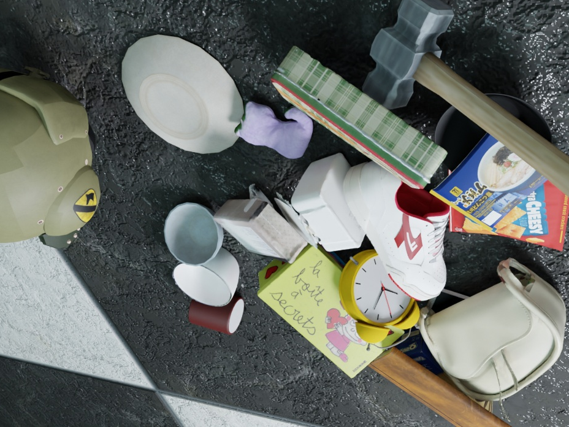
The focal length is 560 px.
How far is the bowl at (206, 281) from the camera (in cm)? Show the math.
Endpoints: (172, 275), (239, 275)
Actual size: about 12.0 cm
Apparent size = 239 - 172 = 67 px
Depth = focal length * actual size / apparent size = 560 * 12.0 / 67 = 100.3 cm
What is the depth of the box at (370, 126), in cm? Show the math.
Endpoints: (280, 64), (435, 173)
Actual size: about 21.6 cm
Apparent size = sqrt((435 - 280)^2 + (173 - 64)^2) = 189 px
Depth = focal length * actual size / apparent size = 560 * 21.6 / 189 = 64.0 cm
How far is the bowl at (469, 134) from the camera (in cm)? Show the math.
Endpoints: (435, 142), (538, 111)
Actual size: about 12.2 cm
Apparent size = sqrt((538 - 435)^2 + (142 - 111)^2) = 108 px
Depth = focal length * actual size / apparent size = 560 * 12.2 / 108 = 63.3 cm
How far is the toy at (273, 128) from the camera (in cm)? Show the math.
Endpoints: (244, 114), (310, 140)
Actual size: about 9.4 cm
Apparent size = sqrt((310 - 244)^2 + (140 - 114)^2) = 71 px
Depth = focal length * actual size / apparent size = 560 * 9.4 / 71 = 74.1 cm
